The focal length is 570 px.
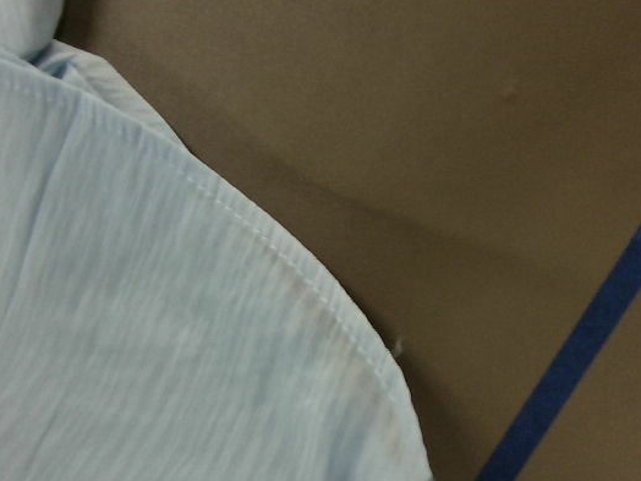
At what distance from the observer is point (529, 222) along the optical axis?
173 mm

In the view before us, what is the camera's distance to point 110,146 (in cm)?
18.4

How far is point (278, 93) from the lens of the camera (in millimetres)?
182

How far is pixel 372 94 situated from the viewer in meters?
0.18

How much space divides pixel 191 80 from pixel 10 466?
0.14 meters

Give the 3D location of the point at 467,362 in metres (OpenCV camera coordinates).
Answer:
(0.046, 0.038, 0.176)

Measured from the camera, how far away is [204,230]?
0.18 meters

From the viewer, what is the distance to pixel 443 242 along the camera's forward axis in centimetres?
17.6

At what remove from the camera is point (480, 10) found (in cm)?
17.4

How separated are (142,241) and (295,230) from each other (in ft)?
0.17

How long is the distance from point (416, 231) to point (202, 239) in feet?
0.22

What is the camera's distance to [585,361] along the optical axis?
17.2 centimetres

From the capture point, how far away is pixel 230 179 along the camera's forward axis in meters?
0.18

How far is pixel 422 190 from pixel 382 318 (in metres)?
0.04

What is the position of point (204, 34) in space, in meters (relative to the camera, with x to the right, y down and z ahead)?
(-0.038, -0.067, 0.184)

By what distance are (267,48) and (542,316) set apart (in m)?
0.12

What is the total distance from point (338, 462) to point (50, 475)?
0.324ft

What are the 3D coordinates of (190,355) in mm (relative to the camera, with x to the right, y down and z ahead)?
(-42, 37, 183)
